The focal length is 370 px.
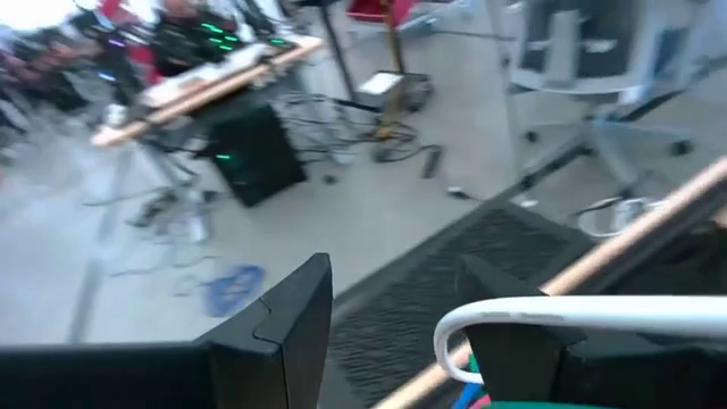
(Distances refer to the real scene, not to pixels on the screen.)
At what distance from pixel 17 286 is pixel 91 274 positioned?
0.63 meters

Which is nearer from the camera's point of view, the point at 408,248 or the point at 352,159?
the point at 408,248

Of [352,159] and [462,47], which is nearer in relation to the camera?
[352,159]

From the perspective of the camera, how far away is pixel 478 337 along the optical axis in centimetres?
9.0

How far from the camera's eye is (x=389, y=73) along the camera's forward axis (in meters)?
2.91

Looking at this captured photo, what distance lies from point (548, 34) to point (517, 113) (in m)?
0.88

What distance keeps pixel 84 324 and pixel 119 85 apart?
1.38m

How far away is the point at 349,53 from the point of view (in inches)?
152.50

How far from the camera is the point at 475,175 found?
1904mm

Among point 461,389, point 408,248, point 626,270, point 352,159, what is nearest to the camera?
point 461,389

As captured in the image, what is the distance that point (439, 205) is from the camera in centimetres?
181.7

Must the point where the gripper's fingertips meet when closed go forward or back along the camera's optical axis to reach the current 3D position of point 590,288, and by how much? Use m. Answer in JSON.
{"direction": "forward", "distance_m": 0.218}

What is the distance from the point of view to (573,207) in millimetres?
1519

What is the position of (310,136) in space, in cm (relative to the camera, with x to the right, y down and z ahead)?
(-40.5, -51.9, 268.7)

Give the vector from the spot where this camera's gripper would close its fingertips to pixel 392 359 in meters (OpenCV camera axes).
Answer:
(0.035, 0.243, 0.525)

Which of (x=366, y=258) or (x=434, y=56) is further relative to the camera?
(x=434, y=56)

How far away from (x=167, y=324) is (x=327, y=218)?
93.5cm

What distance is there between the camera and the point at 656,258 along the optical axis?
12.94 inches

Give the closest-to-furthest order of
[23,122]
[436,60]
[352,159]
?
1. [352,159]
2. [436,60]
3. [23,122]

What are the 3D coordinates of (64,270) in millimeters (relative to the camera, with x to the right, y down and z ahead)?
(-2032, 423, 2449)

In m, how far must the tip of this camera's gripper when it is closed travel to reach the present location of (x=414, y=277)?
0.67

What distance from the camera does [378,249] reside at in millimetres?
1707

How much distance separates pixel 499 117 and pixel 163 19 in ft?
7.16

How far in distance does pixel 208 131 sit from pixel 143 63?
2.604ft

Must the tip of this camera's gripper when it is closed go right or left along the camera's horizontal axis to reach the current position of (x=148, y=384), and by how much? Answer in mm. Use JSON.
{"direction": "left", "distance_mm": 31}

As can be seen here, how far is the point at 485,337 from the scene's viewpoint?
0.09m

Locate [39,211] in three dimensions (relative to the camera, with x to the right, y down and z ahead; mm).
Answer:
(-3057, 35, 3402)
